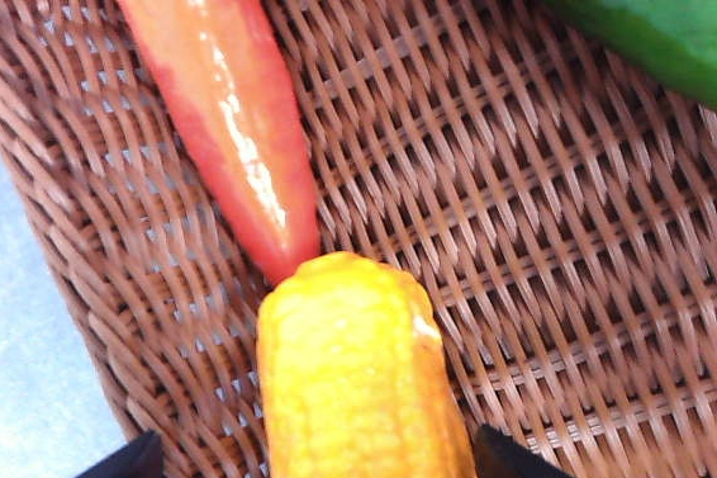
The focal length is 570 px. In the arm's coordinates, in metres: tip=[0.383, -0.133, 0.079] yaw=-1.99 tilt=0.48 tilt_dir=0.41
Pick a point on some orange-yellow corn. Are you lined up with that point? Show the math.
Orange-yellow corn: at (369, 458)
Going straight down, the gripper lands at: (325, 443)
Gap right in the image ≈ 0.011 m
Gap up in the image ≈ 0.000 m
Image right, in the arm's axes = (cos(yaw), sin(yaw)) = (cos(-1.99), sin(-1.99)) = (-0.407, -0.913)
Image up, in the arm's axes = (-sin(yaw), cos(yaw)) = (0.913, -0.407)
Move = gap right × image right + gap up × image up = 0.011 × (-0.407, -0.913) + 0.000 × (0.913, -0.407) = (-0.004, -0.010) m
Target = tip + move = (0.383, -0.133) + (-0.004, -0.010) = (0.379, -0.143) m
Distance to move = √((-0.004)² + (-0.010)²) = 0.011 m
Lined up (within 0.02 m)? 0.011 < 0.02, so yes
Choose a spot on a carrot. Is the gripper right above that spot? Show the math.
Carrot: at (237, 127)
Going straight down, the gripper lands at: (325, 443)
Gap right in the image ≈ -0.025 m
Gap up in the image ≈ 0.071 m
Image right, in the arm's axes = (cos(yaw), sin(yaw)) = (cos(-1.99), sin(-1.99)) = (-0.407, -0.913)
Image up, in the arm's axes = (-sin(yaw), cos(yaw)) = (0.913, -0.407)
Move = gap right × image right + gap up × image up = -0.025 × (-0.407, -0.913) + 0.071 × (0.913, -0.407) = (0.075, -0.006) m
Target = tip + move = (0.383, -0.133) + (0.075, -0.006) = (0.458, -0.139) m
Distance to move = √(0.075² + (-0.006)²) = 0.075 m
Lined up (within 0.02 m)? 0.075 ≥ 0.02, so no
